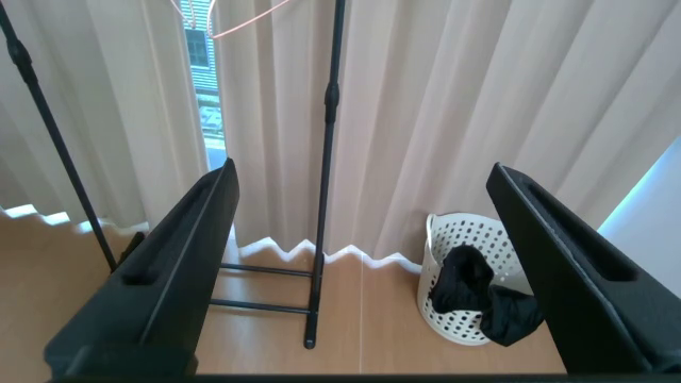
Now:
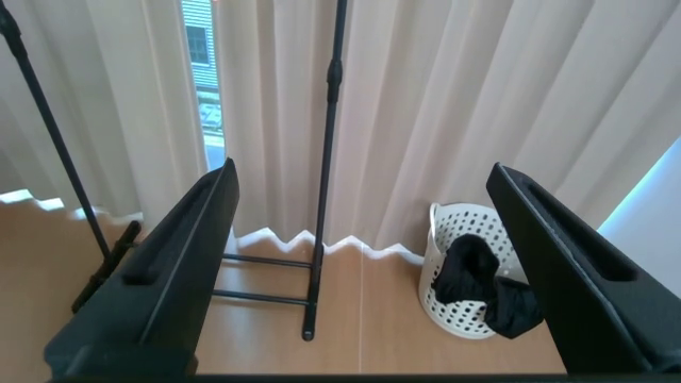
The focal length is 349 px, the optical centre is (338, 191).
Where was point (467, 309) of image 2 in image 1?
[464, 317]
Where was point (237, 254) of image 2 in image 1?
[239, 264]
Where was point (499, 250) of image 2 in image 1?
[495, 258]
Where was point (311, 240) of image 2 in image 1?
[311, 249]
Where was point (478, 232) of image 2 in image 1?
[475, 240]
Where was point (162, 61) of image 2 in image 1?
[165, 80]
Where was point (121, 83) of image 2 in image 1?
[126, 102]
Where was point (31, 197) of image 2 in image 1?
[35, 212]
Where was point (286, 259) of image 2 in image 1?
[287, 268]
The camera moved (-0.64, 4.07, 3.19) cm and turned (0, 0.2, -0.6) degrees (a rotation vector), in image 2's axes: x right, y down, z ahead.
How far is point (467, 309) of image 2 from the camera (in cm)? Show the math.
Match in image 1: (464, 317)
Lens distortion: small
Corrected for the turn = (464, 317) rotated by (0, -0.2, 0.6) degrees = (461, 318)
Parallax in y = 318 - 309 = 9 px, too small to triangulate
Depth by eye ≈ 106.7 cm
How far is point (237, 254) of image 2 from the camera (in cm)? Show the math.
Match in image 1: (239, 264)
Lens distortion: small
Corrected for the turn = (239, 264) rotated by (0, -0.2, 0.6) degrees = (237, 263)
Parallax in y = 263 - 254 = 9 px, too small to triangulate
Depth by eye ≈ 136.9 cm
